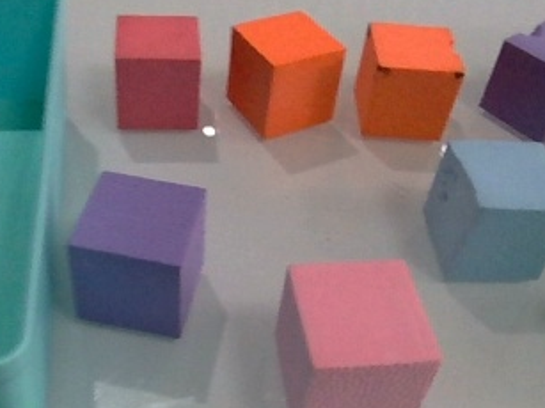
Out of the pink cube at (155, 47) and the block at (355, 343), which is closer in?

the block

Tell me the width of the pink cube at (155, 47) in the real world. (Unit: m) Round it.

0.06 metres

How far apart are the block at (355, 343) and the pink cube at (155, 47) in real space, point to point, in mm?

267 millimetres

